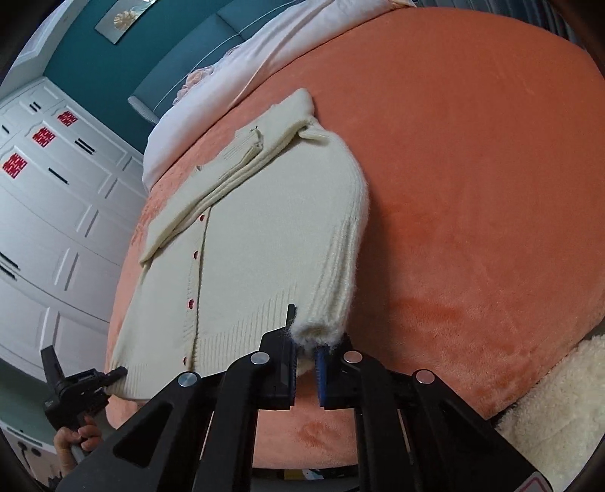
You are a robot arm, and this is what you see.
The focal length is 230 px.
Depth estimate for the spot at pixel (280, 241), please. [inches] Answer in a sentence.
The distance from the camera to the spot at pixel (280, 241) is 8.6 in.

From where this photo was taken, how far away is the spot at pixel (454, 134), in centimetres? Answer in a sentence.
In this image, the depth of the spot at pixel (454, 134) is roughly 18.0 cm.

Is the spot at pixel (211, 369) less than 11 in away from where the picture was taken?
Yes.

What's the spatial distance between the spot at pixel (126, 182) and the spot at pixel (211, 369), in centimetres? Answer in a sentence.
The direct distance between the spot at pixel (126, 182) and the spot at pixel (211, 369) works out to 199.2 cm.

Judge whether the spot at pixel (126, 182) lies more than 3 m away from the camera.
No.

